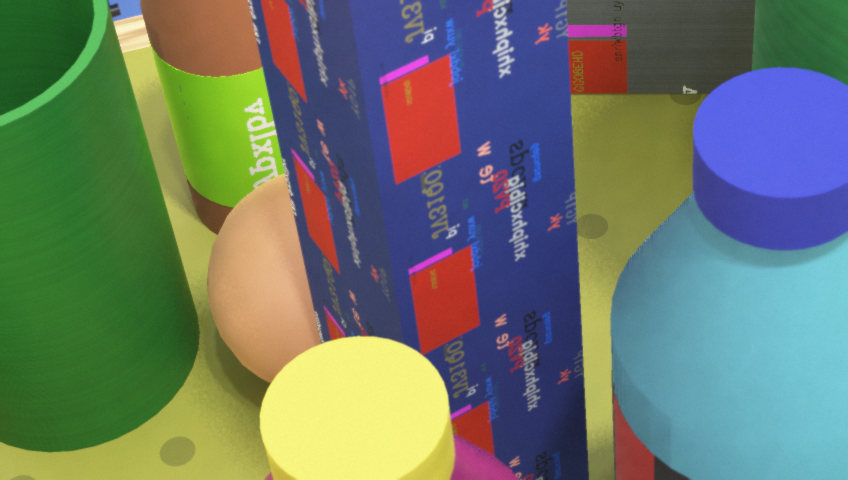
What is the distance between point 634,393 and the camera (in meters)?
0.350

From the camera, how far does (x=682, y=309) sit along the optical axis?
0.336 m

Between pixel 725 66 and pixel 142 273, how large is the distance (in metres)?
0.181

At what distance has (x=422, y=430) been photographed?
30.1 centimetres

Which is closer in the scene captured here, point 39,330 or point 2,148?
point 2,148

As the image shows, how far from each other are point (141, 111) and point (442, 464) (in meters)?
0.286

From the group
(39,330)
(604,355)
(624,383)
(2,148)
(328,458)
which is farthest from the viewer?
(604,355)

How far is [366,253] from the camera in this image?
37.2 cm

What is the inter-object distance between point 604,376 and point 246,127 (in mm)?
111

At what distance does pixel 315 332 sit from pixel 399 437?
0.155 metres

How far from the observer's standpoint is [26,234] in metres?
0.428

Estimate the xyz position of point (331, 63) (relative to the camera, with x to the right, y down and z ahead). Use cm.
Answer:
(-1.6, -3.1, 33.5)

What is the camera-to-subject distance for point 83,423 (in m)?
0.480

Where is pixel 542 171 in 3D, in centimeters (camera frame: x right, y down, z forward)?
(2.3, -1.3, 36.5)

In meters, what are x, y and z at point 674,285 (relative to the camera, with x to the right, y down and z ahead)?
(0.044, 0.008, 0.337)

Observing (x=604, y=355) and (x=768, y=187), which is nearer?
(x=768, y=187)

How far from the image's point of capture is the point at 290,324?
0.454 metres

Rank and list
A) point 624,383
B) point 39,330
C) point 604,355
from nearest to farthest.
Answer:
point 624,383 < point 39,330 < point 604,355

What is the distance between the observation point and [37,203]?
42.3cm

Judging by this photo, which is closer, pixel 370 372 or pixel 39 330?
pixel 370 372

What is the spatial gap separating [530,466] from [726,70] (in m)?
0.160

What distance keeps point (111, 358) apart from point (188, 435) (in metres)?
0.033

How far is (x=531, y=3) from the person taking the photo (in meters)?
0.333
